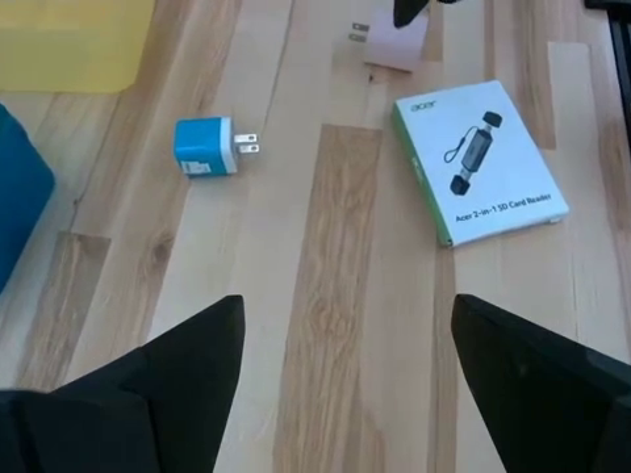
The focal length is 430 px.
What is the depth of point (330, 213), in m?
0.302
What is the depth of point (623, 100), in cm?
34.4
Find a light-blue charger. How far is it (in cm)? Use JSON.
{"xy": [209, 149], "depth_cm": 28.5}
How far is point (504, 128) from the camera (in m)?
0.311
